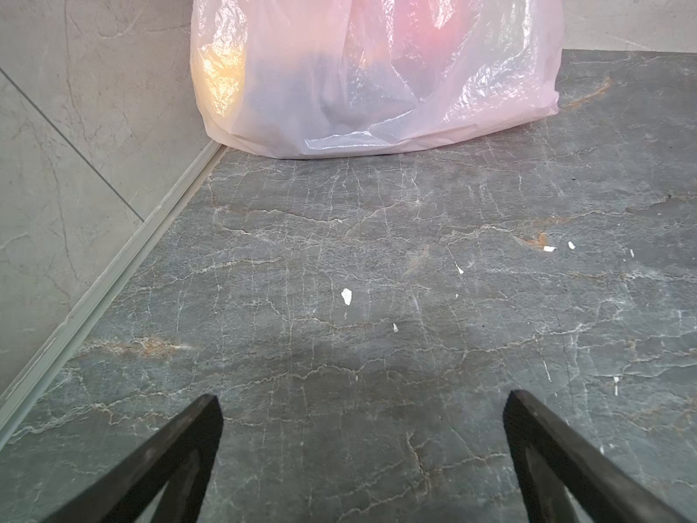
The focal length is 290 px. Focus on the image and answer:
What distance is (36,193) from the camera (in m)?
0.222

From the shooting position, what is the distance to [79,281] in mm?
260

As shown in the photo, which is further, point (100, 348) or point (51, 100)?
point (51, 100)

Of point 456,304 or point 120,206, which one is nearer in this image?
point 456,304

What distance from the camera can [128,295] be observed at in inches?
7.83

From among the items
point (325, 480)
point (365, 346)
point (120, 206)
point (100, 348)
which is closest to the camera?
point (325, 480)

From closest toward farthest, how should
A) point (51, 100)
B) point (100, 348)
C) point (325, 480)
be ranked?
point (325, 480) → point (100, 348) → point (51, 100)

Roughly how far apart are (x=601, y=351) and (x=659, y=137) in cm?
19.3

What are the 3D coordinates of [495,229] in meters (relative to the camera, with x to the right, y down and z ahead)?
(0.098, -0.020, 0.189)

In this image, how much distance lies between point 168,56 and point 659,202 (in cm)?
43.4

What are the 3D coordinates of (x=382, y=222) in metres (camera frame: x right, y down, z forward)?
(0.024, -0.026, 0.204)

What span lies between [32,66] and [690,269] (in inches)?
17.09

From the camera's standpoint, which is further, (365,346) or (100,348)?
(100,348)

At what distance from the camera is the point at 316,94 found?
0.197 m

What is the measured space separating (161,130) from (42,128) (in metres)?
0.097

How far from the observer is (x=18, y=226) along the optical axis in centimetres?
21.7

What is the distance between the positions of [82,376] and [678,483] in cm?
28.8

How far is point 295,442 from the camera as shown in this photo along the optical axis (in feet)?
0.462

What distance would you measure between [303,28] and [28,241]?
241 mm

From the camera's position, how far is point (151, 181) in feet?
0.998

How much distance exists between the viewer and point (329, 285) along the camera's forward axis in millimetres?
183

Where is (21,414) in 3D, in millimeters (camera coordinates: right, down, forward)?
(-172, 75, 167)

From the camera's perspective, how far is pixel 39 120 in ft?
0.707
